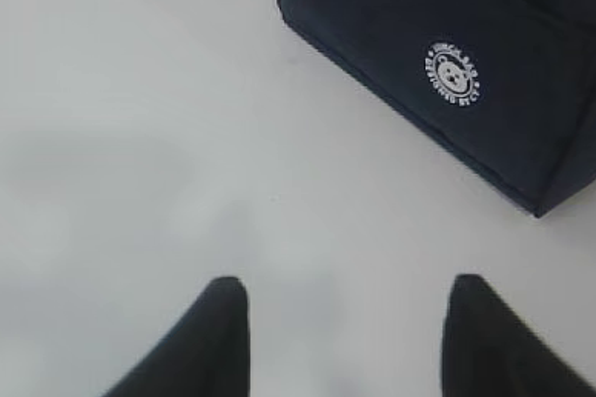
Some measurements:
What's the horizontal offset of the small round white logo from the tool tip in this view?
Answer: 5.6 centimetres right
How far ahead of the fingertips, along the approach axis, is the small round white logo?
Answer: Around 25.8 centimetres
